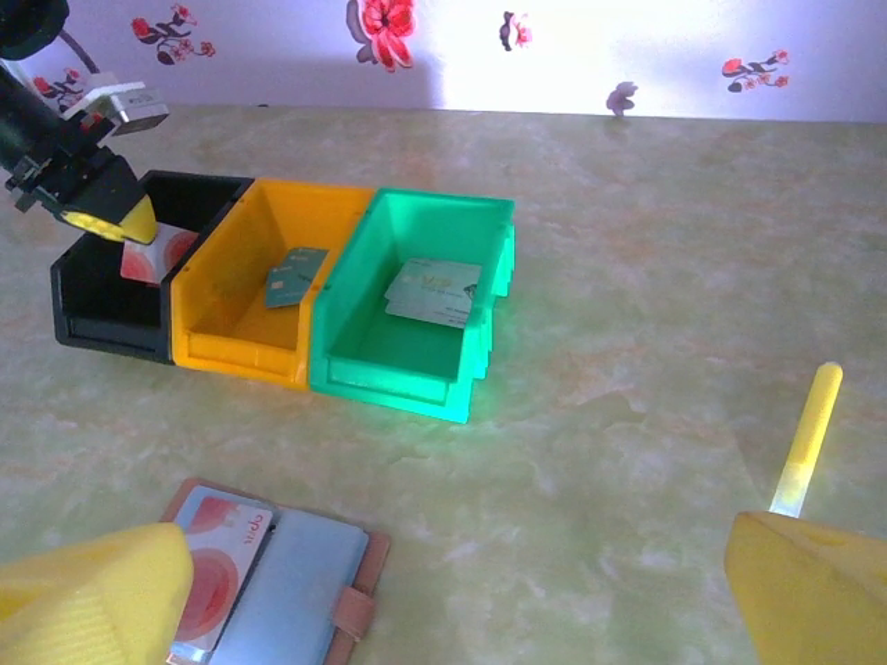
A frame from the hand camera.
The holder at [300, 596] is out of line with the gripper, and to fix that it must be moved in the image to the right.
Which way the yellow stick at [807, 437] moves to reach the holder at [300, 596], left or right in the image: left.
